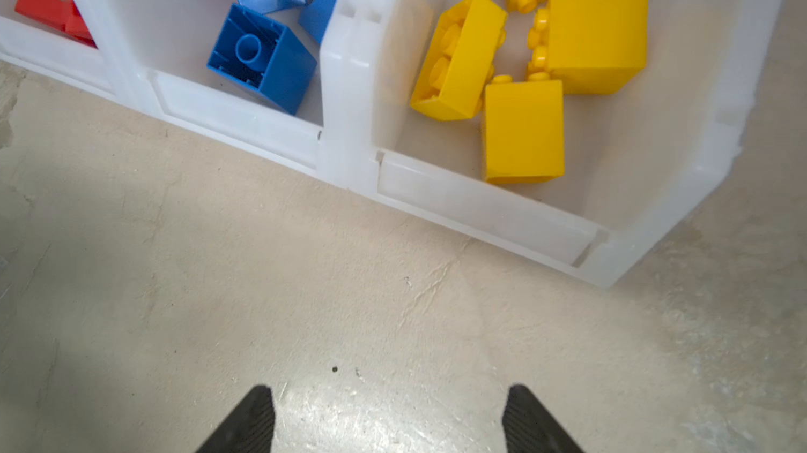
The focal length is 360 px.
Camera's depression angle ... 82°
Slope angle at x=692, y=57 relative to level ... 89°
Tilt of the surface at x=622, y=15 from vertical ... 88°
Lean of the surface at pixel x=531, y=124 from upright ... 87°
